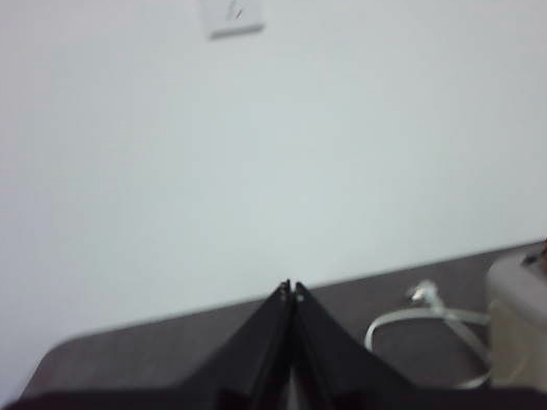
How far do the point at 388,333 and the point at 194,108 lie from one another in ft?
1.500

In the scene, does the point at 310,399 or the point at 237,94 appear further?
the point at 237,94

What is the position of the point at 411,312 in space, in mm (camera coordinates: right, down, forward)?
(216, 169, 731)

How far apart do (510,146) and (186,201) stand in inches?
22.96

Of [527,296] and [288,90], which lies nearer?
[527,296]

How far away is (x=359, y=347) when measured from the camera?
9.4 centimetres

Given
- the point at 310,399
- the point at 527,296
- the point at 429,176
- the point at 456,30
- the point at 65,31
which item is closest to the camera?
the point at 310,399

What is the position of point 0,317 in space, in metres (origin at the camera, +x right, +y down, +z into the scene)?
(-0.449, 0.185, 0.798)

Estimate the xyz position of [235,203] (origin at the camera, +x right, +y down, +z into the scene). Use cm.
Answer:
(-6.5, -0.2, 80.3)

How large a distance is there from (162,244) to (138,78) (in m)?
0.272

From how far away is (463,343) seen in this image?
2.127 feet

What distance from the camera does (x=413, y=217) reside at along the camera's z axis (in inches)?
33.84

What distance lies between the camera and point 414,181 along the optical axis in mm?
836

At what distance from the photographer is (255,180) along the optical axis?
0.796 m

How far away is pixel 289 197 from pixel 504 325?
0.428 metres

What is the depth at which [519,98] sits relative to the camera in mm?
812

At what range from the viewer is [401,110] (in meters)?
0.792

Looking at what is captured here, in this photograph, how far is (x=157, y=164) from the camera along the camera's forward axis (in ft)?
2.519

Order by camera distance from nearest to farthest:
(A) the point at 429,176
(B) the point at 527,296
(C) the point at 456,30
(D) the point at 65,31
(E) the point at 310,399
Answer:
(E) the point at 310,399 → (B) the point at 527,296 → (D) the point at 65,31 → (C) the point at 456,30 → (A) the point at 429,176

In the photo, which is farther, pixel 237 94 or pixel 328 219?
pixel 328 219

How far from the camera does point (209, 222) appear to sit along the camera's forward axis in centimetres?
80.7

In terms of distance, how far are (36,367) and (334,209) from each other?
1.931ft

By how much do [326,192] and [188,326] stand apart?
328mm
